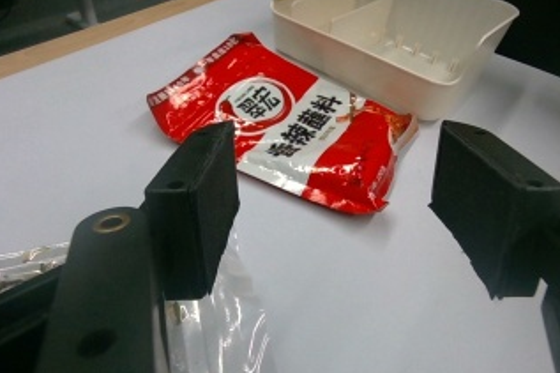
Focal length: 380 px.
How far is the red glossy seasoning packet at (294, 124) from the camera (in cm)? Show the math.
Physical size ≈ 20.9 cm
Edges: (183, 73), (392, 170)
Size in the image = √((392 - 183)² + (170 - 73)²) = 230 px
Depth = focal length × physical size / size in the image = 380 × 20.9 / 230 = 34.5 cm
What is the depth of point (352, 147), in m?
0.31
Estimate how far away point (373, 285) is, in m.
0.25
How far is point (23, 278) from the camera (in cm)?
21.7
